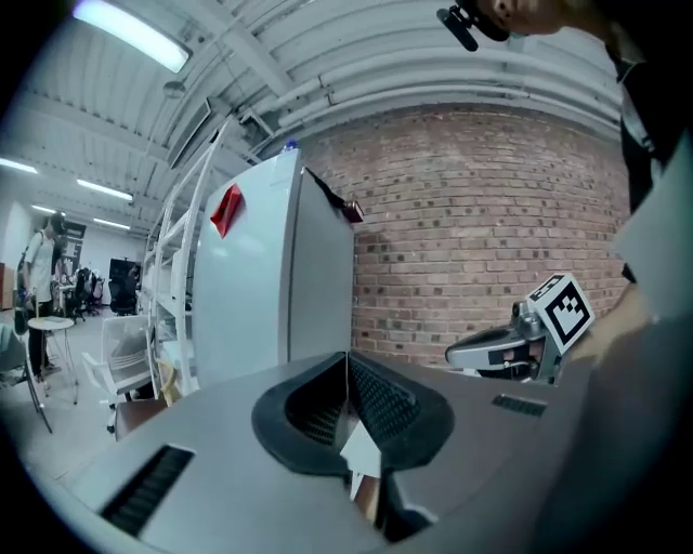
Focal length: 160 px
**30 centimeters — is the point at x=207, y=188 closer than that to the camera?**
No

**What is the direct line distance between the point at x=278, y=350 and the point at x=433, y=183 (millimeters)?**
Around 1060 millimeters

